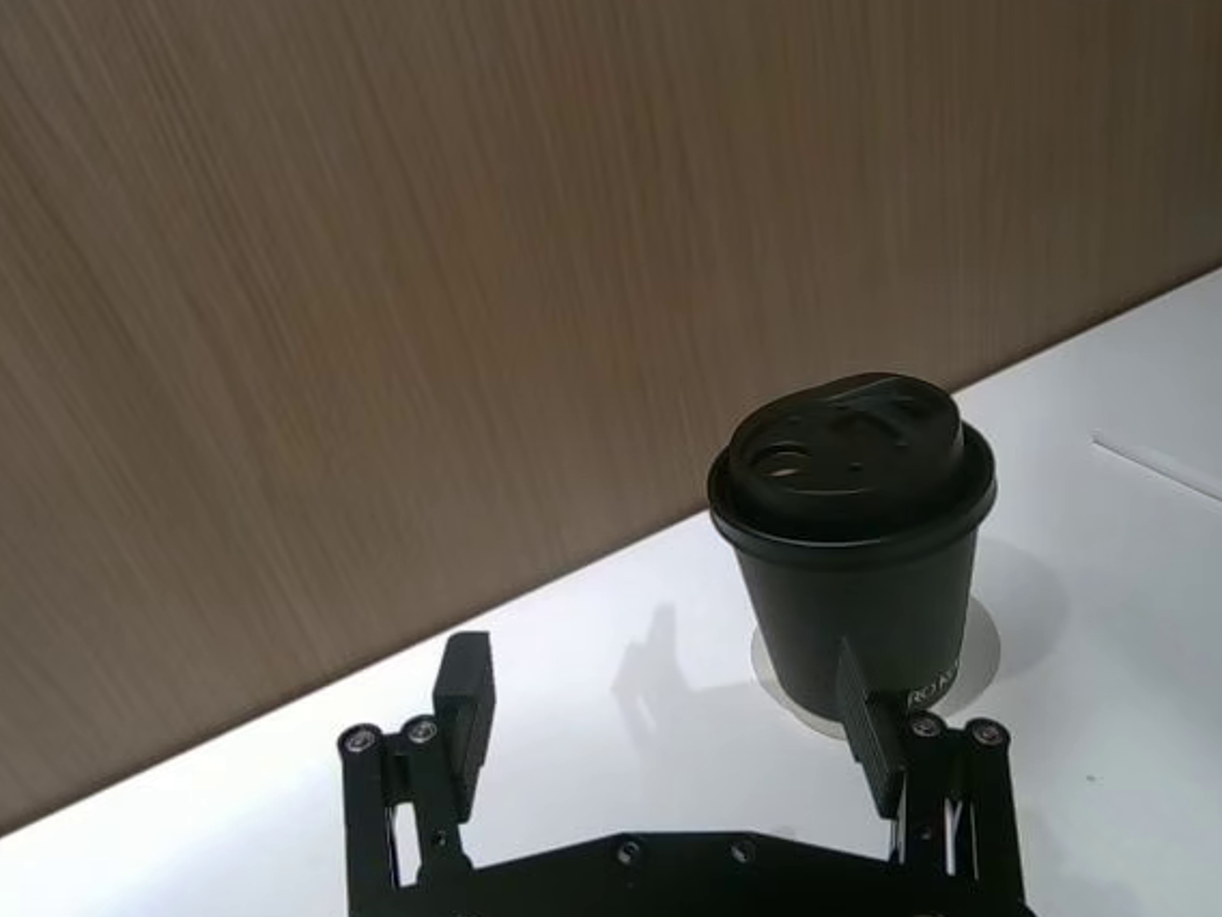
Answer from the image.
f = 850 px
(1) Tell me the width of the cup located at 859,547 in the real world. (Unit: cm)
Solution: 8.0 cm
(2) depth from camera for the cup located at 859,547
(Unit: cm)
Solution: 23.5 cm
